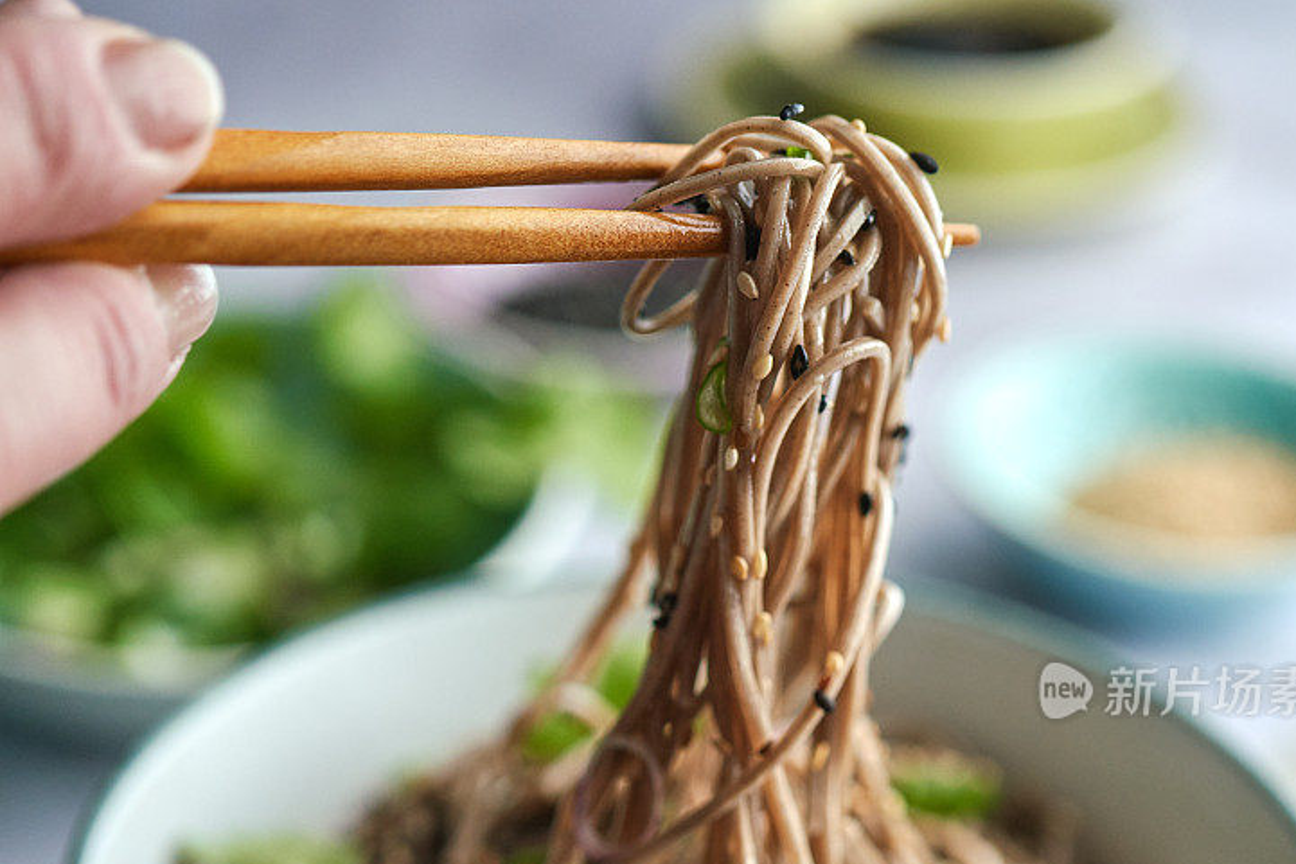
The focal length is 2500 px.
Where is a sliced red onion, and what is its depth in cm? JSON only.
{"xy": [583, 798], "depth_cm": 31.2}
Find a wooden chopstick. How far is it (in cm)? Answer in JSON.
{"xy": [416, 160], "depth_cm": 27.4}
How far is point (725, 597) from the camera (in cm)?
29.3
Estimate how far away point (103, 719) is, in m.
0.438
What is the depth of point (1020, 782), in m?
0.398
